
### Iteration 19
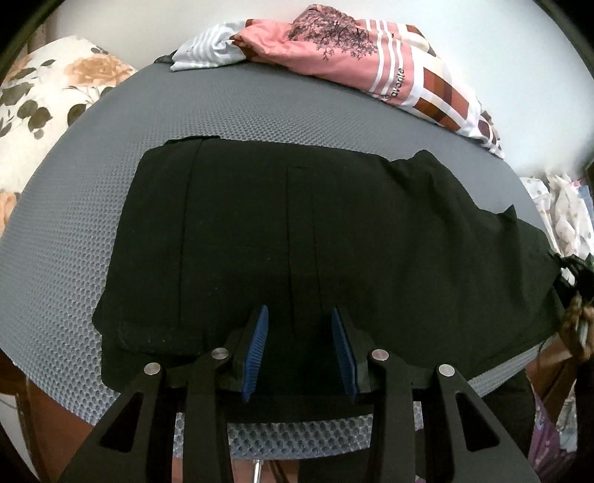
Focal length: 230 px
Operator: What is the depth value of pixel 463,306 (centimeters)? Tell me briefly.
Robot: Somewhere near 14.7 cm.
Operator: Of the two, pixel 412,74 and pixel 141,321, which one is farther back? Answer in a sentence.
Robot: The more distant is pixel 412,74.
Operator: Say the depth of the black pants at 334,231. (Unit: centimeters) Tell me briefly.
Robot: Estimated at 15.0 cm.

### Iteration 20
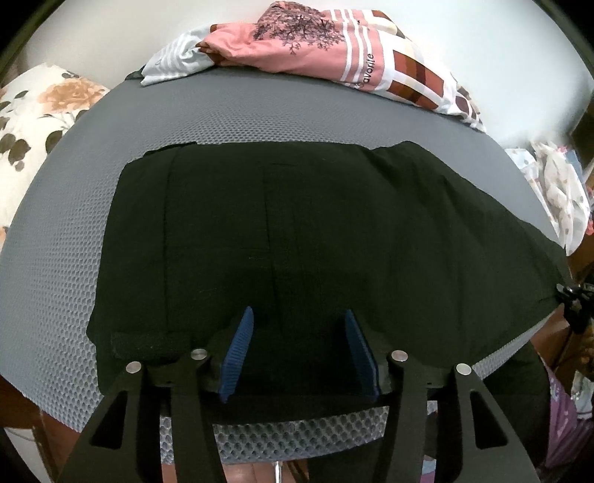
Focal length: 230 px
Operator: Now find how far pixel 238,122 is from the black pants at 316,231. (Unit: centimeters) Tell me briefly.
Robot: approx 18.5 cm
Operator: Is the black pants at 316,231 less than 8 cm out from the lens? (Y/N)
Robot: N
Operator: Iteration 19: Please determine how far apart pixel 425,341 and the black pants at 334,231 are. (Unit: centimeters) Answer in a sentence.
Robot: That's roughly 10.1 cm.
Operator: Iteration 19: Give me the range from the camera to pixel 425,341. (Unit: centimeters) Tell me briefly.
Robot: Around 13.1 cm.
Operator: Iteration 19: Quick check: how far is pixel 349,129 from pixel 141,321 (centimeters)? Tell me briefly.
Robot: About 30.8 cm apart.
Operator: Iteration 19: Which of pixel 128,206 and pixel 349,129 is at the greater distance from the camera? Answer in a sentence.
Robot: That's pixel 349,129.
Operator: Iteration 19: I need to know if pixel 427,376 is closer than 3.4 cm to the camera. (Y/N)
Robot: N
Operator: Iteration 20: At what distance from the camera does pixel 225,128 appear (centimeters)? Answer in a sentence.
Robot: It's roughly 22.5 cm from the lens.
